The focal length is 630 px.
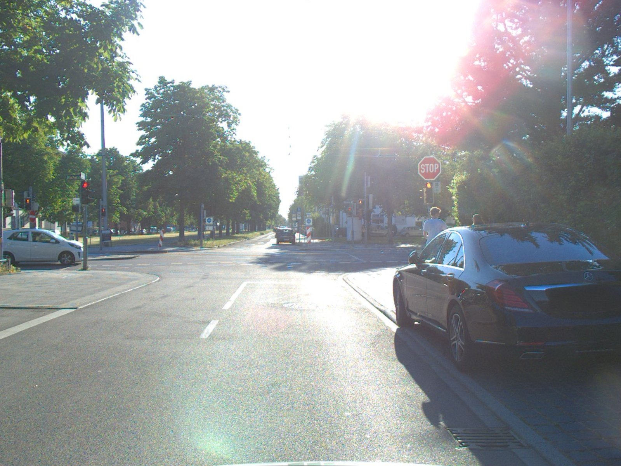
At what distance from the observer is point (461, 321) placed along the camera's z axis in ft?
22.9

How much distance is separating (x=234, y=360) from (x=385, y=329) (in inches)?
118

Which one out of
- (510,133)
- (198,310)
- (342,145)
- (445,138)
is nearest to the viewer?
(198,310)

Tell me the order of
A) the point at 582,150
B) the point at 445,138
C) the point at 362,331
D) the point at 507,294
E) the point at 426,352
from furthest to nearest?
1. the point at 445,138
2. the point at 582,150
3. the point at 362,331
4. the point at 426,352
5. the point at 507,294

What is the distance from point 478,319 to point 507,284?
538 mm

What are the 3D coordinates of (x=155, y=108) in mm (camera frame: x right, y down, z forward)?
(-12808, -9796, 51521)

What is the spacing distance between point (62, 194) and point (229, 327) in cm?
7613

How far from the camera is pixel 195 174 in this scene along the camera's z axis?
5043 cm

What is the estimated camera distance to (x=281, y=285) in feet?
55.1

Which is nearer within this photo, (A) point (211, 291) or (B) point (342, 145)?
(A) point (211, 291)

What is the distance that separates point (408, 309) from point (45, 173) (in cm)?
7019

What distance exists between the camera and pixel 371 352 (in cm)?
763

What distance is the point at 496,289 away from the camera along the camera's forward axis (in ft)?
19.9

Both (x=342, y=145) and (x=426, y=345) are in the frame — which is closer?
(x=426, y=345)

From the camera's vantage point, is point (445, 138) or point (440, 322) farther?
point (445, 138)

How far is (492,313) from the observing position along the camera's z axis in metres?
6.03

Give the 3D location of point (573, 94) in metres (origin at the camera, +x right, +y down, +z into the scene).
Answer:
(7.06, -3.53, 16.85)

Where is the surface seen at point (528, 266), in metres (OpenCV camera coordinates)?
(2.05, 0.30, 5.90)

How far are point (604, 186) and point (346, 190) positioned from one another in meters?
40.7

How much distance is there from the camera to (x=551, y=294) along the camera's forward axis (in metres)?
5.74

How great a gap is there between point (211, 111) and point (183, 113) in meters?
8.33

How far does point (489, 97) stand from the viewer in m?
18.2

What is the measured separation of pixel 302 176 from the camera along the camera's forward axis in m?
70.0
